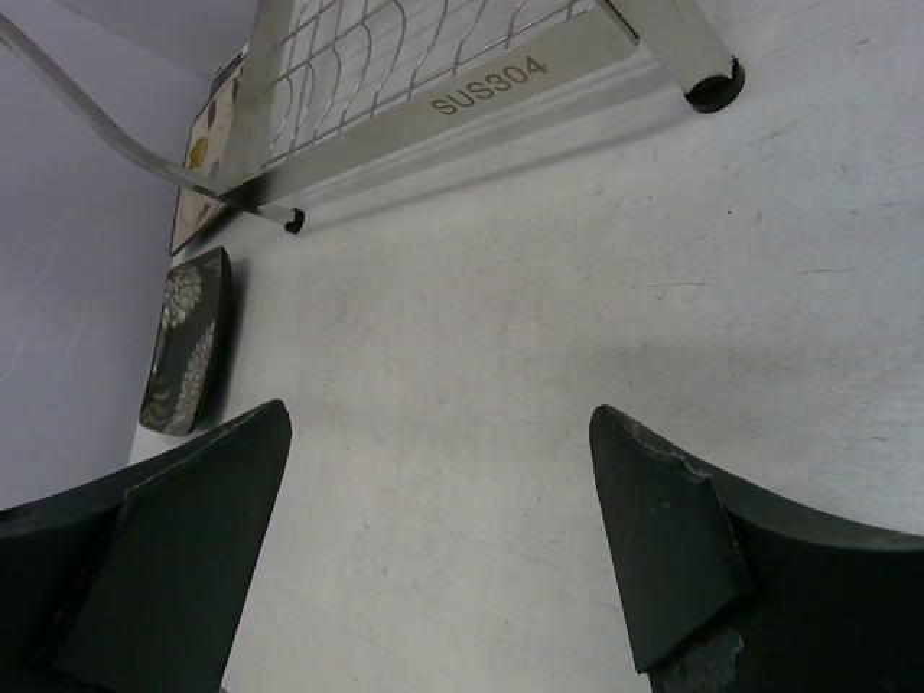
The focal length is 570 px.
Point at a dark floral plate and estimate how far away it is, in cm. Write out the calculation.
Location: (197, 289)
Endpoints: (170, 434), (206, 252)
Span in pixels = √((206 - 170)² + (434 - 252)²) = 186 px
Actual span ≈ 19.7 cm
Distance from the camera = focal length × actual span / span in pixels = 570 × 19.7 / 186 = 60.4 cm
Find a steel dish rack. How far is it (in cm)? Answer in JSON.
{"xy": [508, 54], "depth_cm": 22.7}
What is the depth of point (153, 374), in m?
0.661
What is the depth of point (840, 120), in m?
0.201
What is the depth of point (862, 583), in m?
0.049
